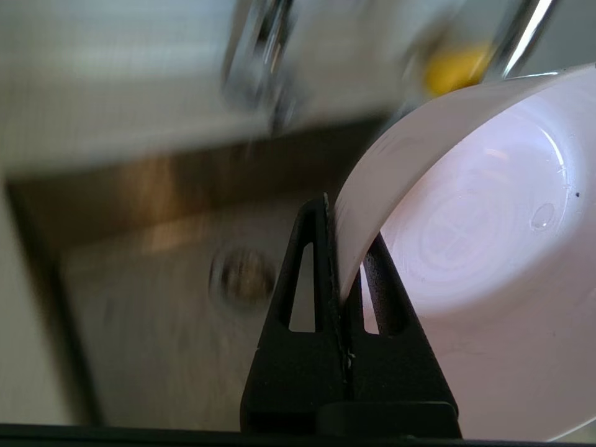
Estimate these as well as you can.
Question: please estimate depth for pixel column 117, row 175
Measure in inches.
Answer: 15.7

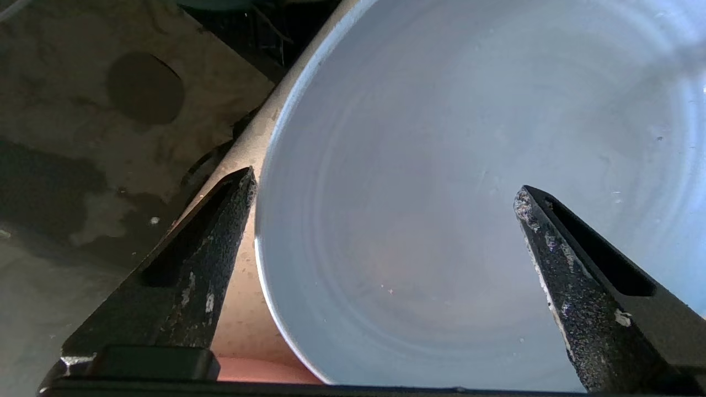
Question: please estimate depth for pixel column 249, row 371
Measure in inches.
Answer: 6.2

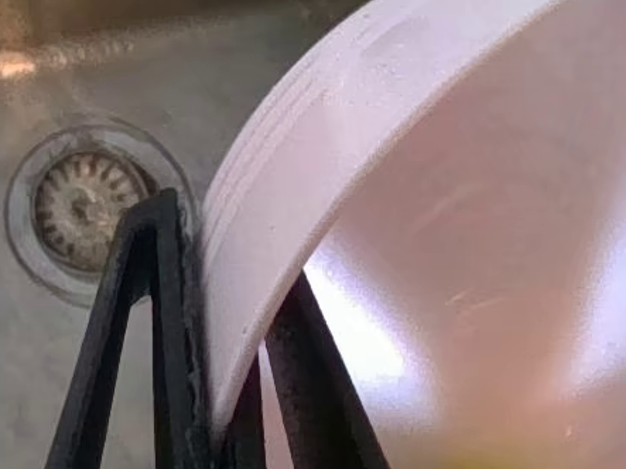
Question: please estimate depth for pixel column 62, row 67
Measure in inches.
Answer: 22.0

